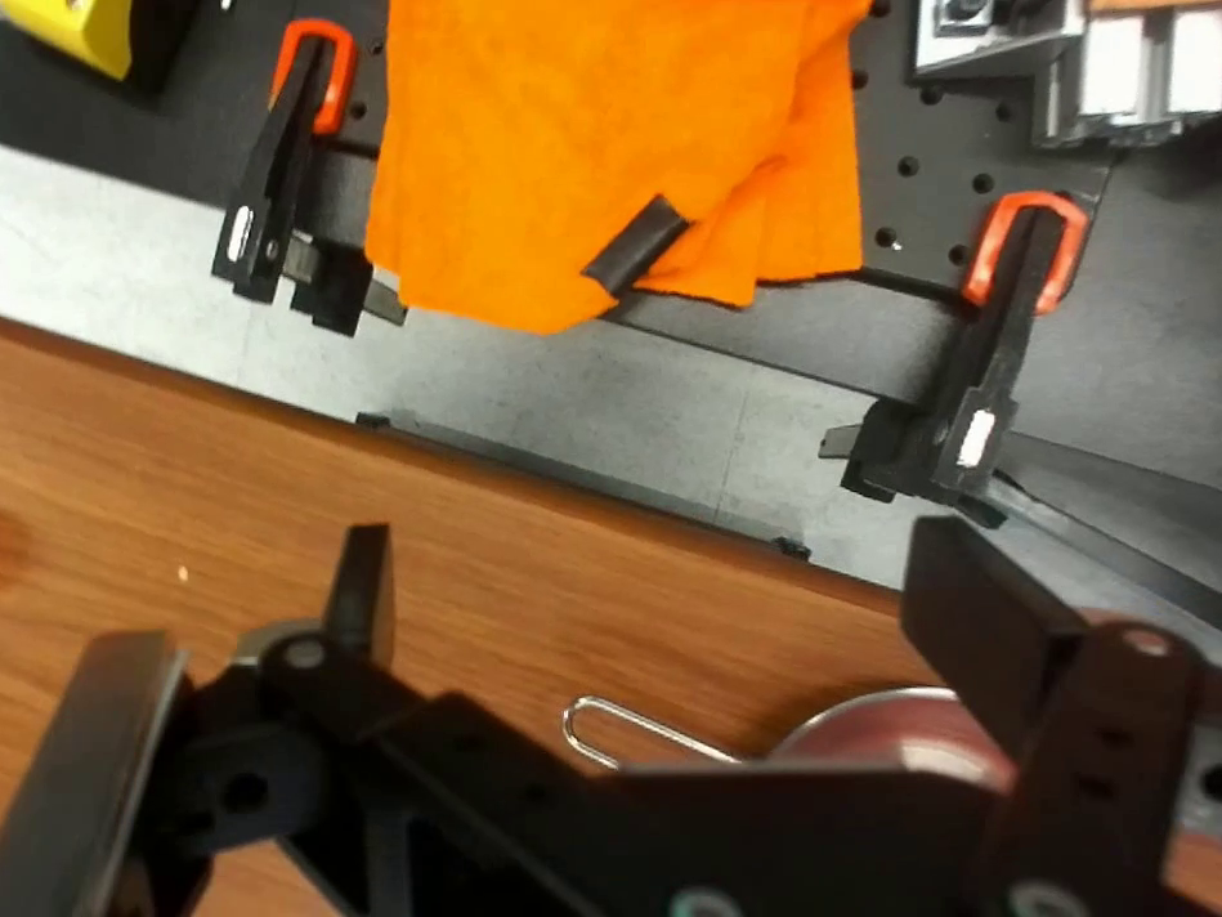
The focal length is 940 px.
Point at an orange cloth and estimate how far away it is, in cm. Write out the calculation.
Position in the image: (618, 97)
Edge pixels: (380, 161), (854, 161)
Apparent size = 854 - 380 = 474 px
True size ≈ 17.0 cm
Distance = focal length × true size / apparent size = 940 × 17.0 / 474 = 33.7 cm
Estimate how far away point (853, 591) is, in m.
0.351
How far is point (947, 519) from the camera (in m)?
0.152
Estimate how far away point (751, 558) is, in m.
0.358
